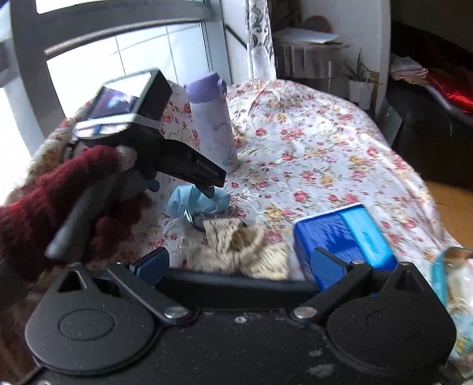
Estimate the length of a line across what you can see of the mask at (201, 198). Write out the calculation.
Actual span ≈ 8.9 cm
Edges: (168, 202), (230, 196)
Span in the image = √((230 − 168)² + (202 − 196)²) = 62 px
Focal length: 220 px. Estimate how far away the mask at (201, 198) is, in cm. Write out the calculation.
Distance from the camera = focal length × actual span / span in the image = 220 × 8.9 / 62 = 31.6 cm
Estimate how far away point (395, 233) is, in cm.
25.4
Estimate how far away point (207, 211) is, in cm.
30.1
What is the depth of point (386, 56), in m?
0.763
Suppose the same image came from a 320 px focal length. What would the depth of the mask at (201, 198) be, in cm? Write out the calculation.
Distance from the camera = focal length × actual span / span in the image = 320 × 8.9 / 62 = 45.9 cm
